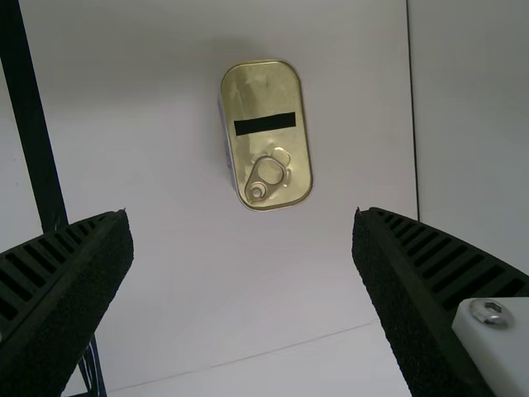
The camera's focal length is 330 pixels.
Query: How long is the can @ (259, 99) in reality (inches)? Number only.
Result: 4
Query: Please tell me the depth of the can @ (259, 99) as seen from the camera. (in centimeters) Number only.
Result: 22
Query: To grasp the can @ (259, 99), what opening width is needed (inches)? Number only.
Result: 2
